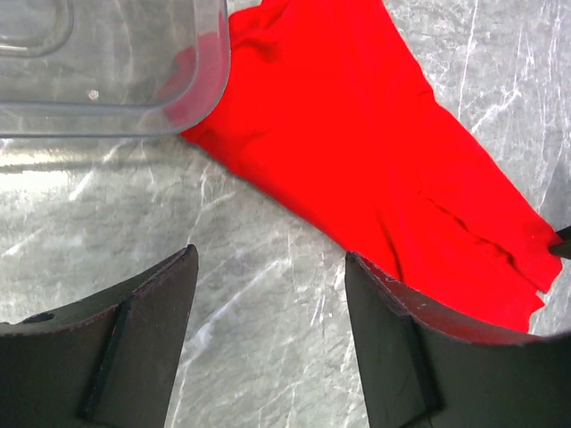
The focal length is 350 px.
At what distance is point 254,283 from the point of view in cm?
28.1

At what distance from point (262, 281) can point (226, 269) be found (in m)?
0.03

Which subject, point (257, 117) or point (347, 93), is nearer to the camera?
point (257, 117)

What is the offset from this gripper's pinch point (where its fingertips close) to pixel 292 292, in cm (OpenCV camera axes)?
(1.3, 4.7, 15.1)

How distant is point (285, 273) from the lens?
296 millimetres

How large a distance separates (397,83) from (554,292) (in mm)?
488

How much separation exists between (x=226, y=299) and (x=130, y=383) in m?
0.18

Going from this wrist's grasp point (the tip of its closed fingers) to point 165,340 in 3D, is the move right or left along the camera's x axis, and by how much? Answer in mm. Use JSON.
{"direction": "left", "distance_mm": 32}

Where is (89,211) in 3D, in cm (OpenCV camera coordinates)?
(-12.2, -0.3, 21.8)

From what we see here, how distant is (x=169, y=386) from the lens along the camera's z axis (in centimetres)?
11.5

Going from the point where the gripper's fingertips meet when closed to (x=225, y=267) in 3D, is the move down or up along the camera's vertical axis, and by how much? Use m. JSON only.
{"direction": "down", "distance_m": 0.022}

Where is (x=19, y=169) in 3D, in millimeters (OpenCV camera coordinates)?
(-152, -27, 198)

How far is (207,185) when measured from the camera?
0.844 feet

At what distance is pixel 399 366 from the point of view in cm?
8.0

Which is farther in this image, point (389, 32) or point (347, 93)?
point (389, 32)

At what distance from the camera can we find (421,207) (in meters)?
0.36

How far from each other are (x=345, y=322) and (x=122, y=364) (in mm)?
277

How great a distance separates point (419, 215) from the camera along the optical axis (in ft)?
1.19

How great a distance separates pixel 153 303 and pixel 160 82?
7.28 inches

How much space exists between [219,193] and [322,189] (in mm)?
88

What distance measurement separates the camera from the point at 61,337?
6.0cm

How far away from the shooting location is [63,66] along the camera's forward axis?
207mm

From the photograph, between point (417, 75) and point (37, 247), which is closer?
point (37, 247)

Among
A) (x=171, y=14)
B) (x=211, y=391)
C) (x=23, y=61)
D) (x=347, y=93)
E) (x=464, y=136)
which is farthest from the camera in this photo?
(x=464, y=136)

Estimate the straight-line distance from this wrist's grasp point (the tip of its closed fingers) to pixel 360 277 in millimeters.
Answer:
44

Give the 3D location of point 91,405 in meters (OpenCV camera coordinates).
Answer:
(-0.040, 0.039, 0.072)

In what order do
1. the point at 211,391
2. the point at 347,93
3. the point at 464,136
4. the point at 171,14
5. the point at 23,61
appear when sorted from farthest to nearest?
the point at 464,136
the point at 347,93
the point at 211,391
the point at 171,14
the point at 23,61
